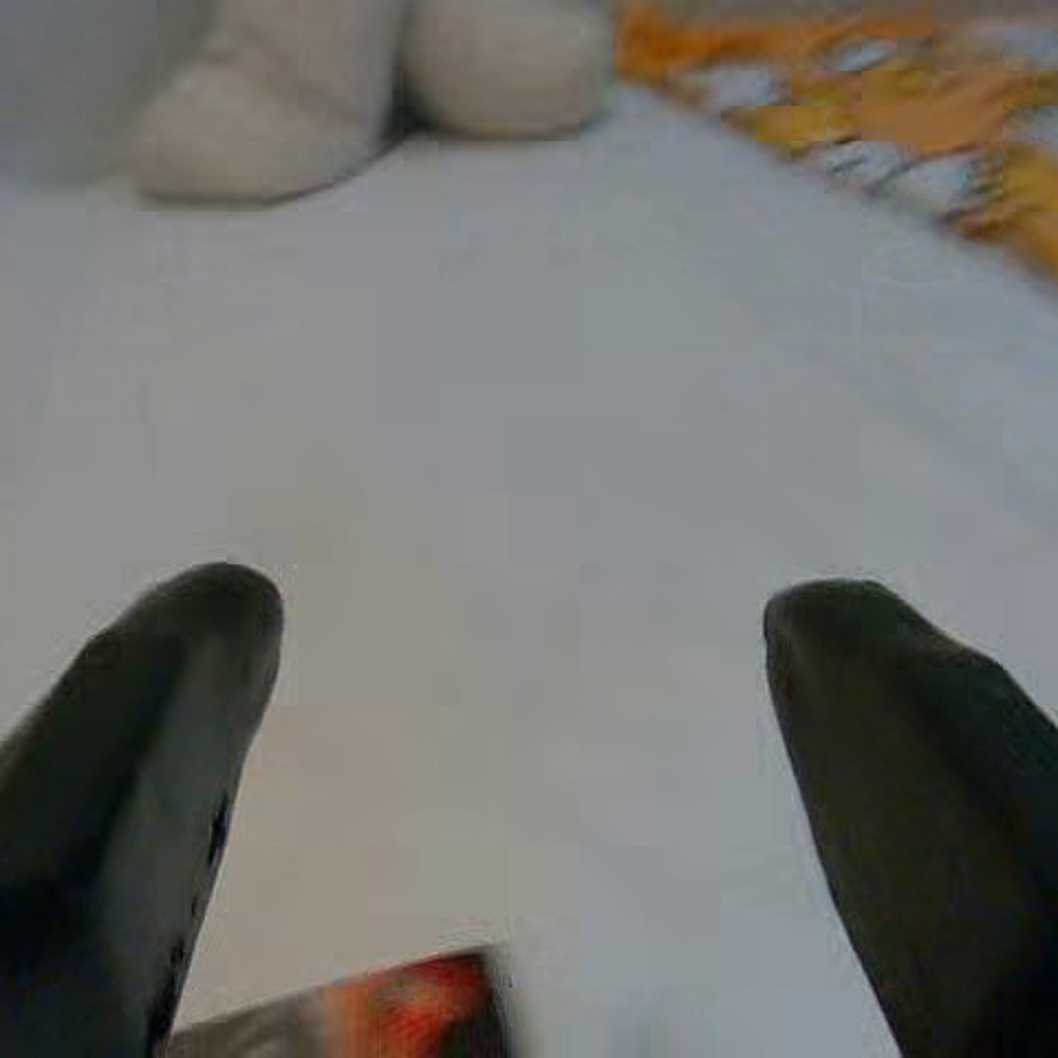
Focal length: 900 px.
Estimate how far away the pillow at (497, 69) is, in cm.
87.4
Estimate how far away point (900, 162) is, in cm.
71.9
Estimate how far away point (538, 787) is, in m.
0.300
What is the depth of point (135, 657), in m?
0.075
